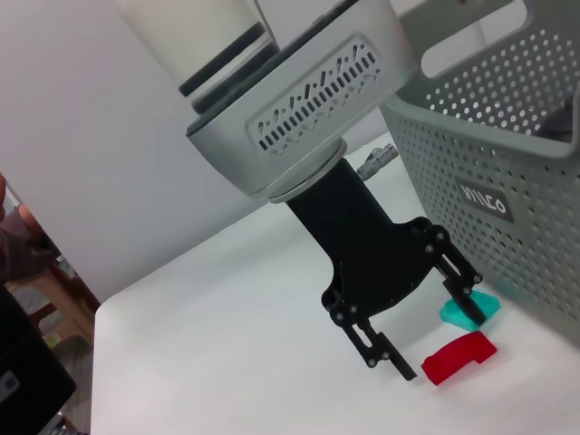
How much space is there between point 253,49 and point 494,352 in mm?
247

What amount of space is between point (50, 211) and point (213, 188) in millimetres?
208

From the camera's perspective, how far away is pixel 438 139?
353 millimetres

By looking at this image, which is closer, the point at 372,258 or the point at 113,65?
the point at 372,258

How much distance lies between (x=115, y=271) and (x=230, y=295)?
0.798 feet

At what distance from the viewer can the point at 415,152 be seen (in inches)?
16.13

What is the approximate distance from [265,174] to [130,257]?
0.523 meters

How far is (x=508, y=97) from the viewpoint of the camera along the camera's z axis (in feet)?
1.672

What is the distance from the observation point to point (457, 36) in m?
0.772

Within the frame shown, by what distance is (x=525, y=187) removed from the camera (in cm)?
28.6

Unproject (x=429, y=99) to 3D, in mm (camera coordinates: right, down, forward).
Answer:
(118, -108, 489)

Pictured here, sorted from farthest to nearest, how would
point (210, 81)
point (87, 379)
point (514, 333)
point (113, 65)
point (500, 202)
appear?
point (87, 379) > point (113, 65) > point (514, 333) > point (500, 202) > point (210, 81)

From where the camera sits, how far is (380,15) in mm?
268

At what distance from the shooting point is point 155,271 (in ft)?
2.431

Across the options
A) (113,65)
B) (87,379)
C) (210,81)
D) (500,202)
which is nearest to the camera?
(210,81)

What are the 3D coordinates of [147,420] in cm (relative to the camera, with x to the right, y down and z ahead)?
(-12.7, 17.2, 47.5)

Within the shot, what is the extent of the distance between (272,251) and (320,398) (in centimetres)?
25.5

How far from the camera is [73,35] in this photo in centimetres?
64.0

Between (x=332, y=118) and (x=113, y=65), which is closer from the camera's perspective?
(x=332, y=118)

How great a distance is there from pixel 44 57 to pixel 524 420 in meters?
0.611

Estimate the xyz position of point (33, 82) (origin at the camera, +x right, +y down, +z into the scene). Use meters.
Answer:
(-0.306, -0.161, 0.648)

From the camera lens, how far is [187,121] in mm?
713

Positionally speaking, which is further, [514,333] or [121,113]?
[121,113]
